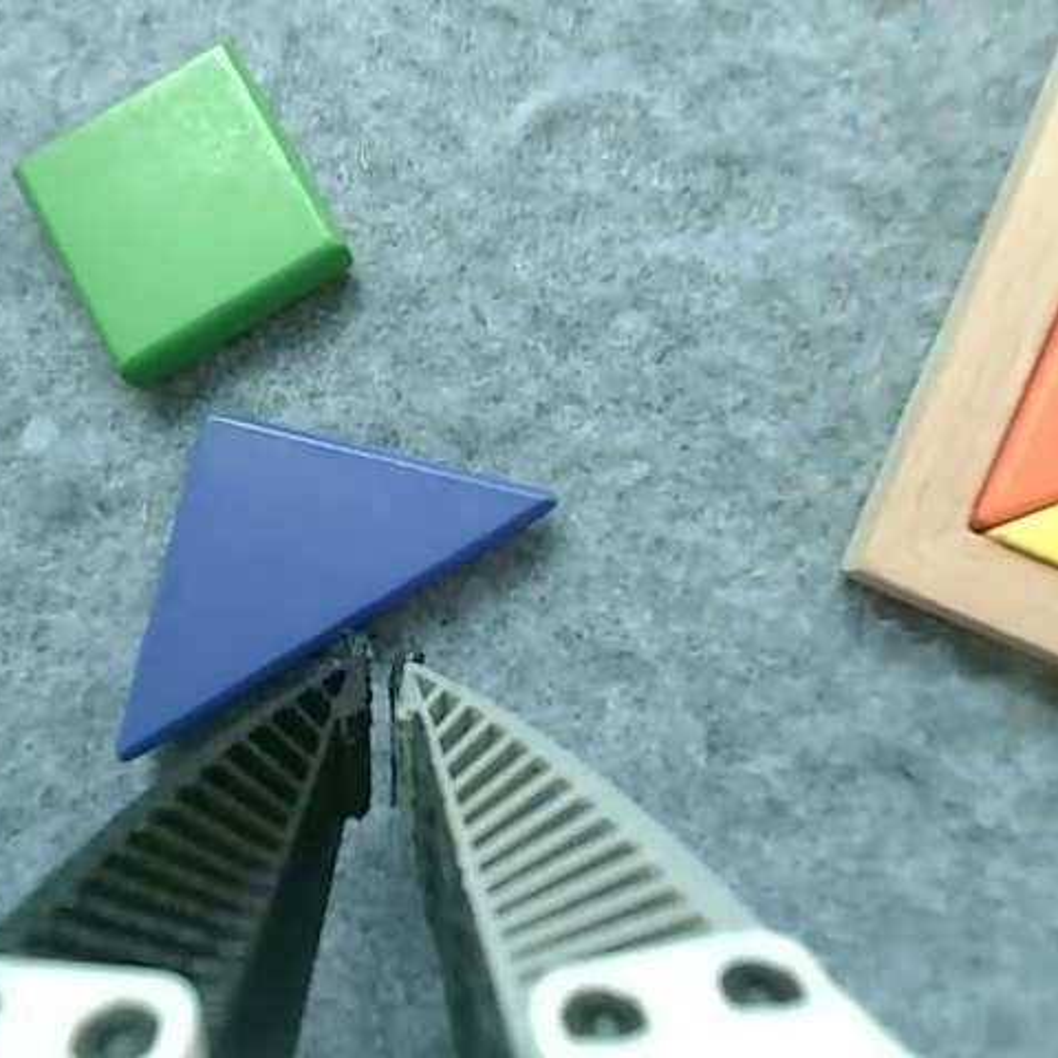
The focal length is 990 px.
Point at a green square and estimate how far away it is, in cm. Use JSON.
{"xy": [184, 210], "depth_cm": 13.4}
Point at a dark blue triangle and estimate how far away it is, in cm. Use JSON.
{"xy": [300, 567], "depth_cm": 12.7}
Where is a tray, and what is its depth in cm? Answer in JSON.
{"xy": [990, 450], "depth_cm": 12.2}
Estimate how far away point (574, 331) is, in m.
0.137
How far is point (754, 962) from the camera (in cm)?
7.4
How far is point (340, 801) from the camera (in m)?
0.116
